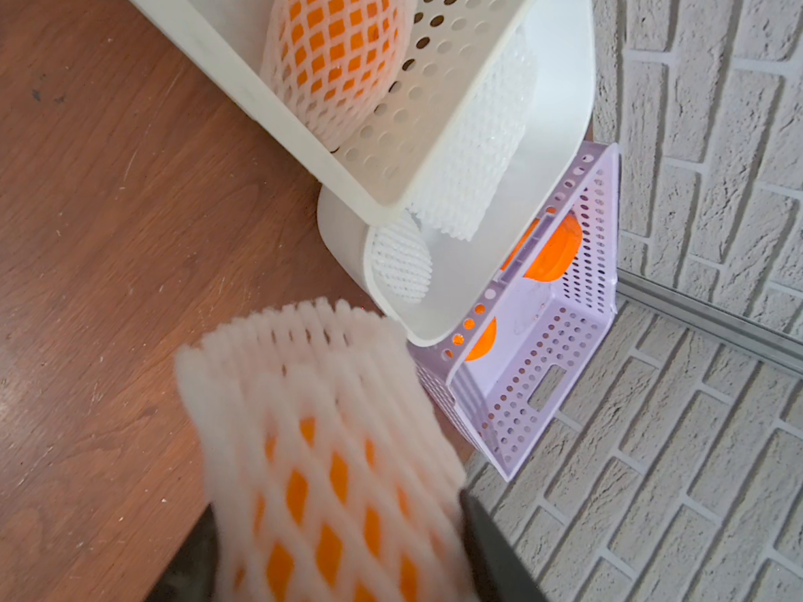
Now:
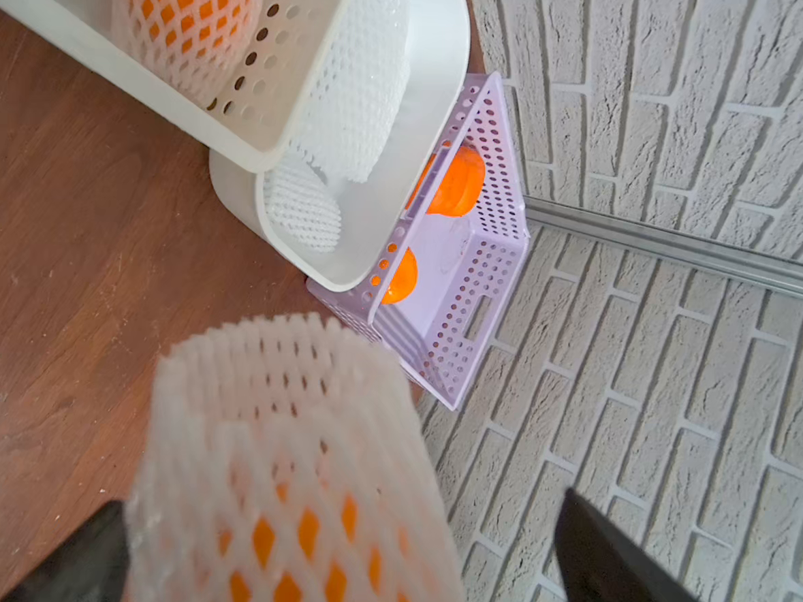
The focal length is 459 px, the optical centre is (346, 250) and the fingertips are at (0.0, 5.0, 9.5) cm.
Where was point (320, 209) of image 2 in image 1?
[415, 260]
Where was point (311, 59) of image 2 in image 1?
[446, 120]
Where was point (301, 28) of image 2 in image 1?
[437, 87]
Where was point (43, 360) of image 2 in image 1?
[139, 368]
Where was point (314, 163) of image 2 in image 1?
[414, 212]
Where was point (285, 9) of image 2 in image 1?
[422, 65]
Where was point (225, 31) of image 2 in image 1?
[367, 84]
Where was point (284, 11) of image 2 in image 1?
[420, 68]
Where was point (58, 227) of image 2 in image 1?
[175, 246]
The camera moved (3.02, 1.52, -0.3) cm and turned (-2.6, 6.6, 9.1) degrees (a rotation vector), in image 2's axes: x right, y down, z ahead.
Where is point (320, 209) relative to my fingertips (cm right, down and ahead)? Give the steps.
Same point in image 1: (415, 260)
Lens distortion: small
Corrected for the turn = (415, 260) rotated by (2.6, -6.6, -9.1) degrees = (361, 232)
Shift in x = 361 - 320 = 41 px
Pixels from centre = 361 - 346 = 15 px
Depth = (focal length * move right - pixels from centre * move ahead) / shift = (459 * 3.02 - 15 * (-0.3)) / 41 = (1386.18 - (-4.5)) / 41 = 1390.68 / 41 = 33.9 cm
Right of the camera = (x - centre x) * depth / focal length = (320 - 346) * 33.9 / 459 = -1.9 cm
Down from the camera = (y - centre y) * depth / focal length = (209 - 250) * 33.9 / 459 = -3.0 cm
Offset = (right, down, depth) - fingertips = (-1.9, -3.0, 33.9) - (0.0, 5.0, 9.5) = (-1.9, -8.0, 24.4) cm
If I closed now, would that point be between the fingertips? no
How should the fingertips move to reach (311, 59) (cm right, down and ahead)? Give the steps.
Same point in image 1: (446, 120)
Lens distortion: small
Corrected for the turn = (446, 120) rotated by (2.6, -6.6, -9.1) degrees = (370, 89)
Shift in x = 370 - 311 = 59 px
Pixels from centre = 370 - 346 = 24 px
Depth = (focal length * move right - pixels from centre * move ahead) / shift = (459 * 3.02 - 24 * (-0.3)) / 59 = (1386.18 - (-7.2)) / 59 = 1393.38 / 59 = 23.6 cm
Right of the camera: about -1.8 cm
Down from the camera: about -9.3 cm
Offset = (right, down, depth) - fingertips = (-1.8, -9.3, 23.6) - (0.0, 5.0, 9.5) = (-1.8, -14.3, 14.1) cm
If I closed now, would that point be between the fingertips? no
